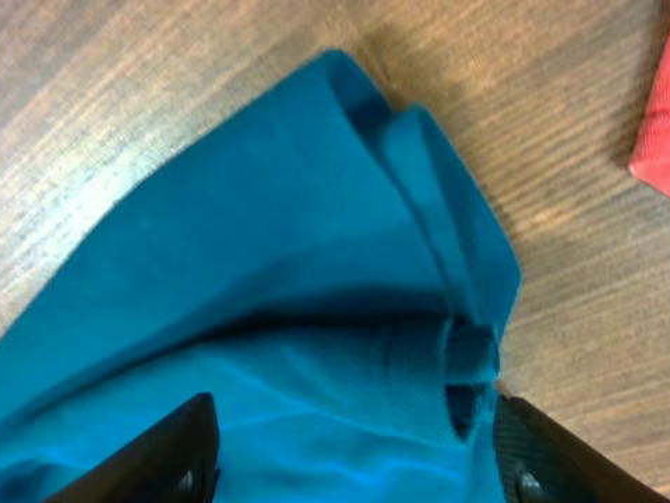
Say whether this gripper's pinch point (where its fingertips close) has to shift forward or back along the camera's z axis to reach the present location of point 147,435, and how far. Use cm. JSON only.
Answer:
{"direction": "back", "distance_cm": 2.0}

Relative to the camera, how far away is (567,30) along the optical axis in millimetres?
131

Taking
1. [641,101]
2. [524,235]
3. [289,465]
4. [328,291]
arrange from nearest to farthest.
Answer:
[641,101] < [524,235] < [328,291] < [289,465]

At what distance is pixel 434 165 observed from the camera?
0.14 meters

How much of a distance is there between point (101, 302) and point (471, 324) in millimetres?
162

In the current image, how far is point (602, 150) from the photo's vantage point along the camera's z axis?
139mm

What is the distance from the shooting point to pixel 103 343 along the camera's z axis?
21.8cm

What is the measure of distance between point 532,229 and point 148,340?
0.17m

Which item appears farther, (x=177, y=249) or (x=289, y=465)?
(x=289, y=465)

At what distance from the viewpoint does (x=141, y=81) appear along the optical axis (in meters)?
0.18

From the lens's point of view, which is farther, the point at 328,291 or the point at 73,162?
the point at 73,162

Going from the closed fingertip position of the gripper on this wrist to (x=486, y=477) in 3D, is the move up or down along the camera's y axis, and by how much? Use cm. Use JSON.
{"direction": "down", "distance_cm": 6.2}

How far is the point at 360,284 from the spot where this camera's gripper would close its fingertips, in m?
0.08

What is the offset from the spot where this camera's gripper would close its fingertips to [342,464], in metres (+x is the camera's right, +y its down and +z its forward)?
(-0.002, 0.064, 0.114)

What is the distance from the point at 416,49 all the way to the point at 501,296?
9.0 centimetres

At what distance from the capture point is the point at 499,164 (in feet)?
0.49

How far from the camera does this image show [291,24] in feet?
0.50

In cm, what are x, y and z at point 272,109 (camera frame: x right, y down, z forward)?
(-2.1, -4.8, 15.4)

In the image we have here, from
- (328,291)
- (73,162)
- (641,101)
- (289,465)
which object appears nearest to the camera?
(641,101)

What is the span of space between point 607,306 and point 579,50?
8.8 centimetres

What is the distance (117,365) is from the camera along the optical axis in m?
0.22

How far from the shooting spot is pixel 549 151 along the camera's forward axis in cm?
14.4

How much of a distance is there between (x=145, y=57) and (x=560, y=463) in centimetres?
18.2

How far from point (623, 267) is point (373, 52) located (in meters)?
0.11

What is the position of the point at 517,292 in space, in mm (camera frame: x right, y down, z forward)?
(66, 15, 159)

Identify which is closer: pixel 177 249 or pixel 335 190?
pixel 335 190

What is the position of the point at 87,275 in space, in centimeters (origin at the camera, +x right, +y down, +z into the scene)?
(-10.9, 1.1, 20.7)
